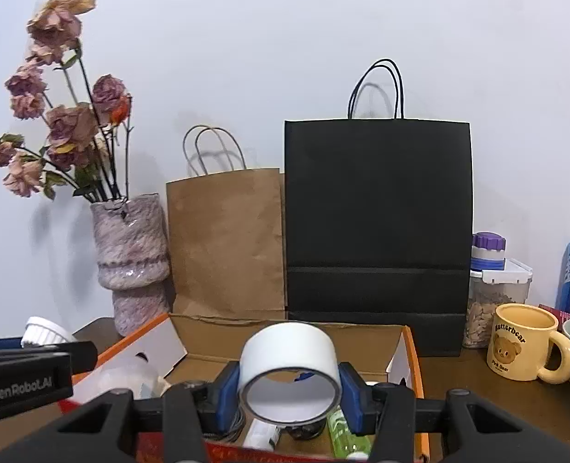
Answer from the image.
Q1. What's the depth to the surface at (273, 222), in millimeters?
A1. Roughly 514 millimeters.

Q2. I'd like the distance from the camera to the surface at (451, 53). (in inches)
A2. 18.8 inches or so.

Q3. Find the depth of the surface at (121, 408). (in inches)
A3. Somewhere near 2.9 inches.

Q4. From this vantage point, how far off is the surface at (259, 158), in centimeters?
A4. Somewhere near 56.5 centimeters.

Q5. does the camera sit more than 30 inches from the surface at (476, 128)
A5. no

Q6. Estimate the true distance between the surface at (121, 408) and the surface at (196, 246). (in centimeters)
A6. roughly 48.1 centimeters

